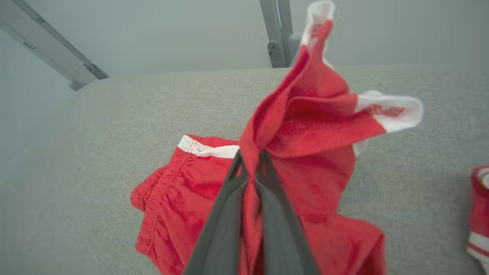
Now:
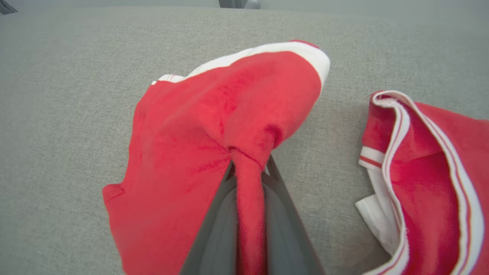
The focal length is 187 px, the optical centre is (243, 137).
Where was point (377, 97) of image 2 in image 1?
[486, 177]
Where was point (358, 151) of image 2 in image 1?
[465, 236]
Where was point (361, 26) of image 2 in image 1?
[438, 80]
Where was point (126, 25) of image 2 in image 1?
[196, 91]
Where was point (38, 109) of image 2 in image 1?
[123, 167]
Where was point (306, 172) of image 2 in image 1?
[400, 258]
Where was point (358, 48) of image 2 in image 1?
[439, 106]
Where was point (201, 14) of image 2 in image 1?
[262, 79]
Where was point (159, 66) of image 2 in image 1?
[227, 130]
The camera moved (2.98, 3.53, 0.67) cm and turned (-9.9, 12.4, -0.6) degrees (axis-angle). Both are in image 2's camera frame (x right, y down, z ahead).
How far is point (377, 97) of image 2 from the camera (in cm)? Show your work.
Same point in image 1: (486, 177)
Lens distortion: too large to triangulate
Estimated depth ≈ 14.1 cm
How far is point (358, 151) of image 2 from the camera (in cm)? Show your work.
Same point in image 1: (465, 236)
Lens distortion: too large to triangulate
Estimated depth ≈ 16.6 cm
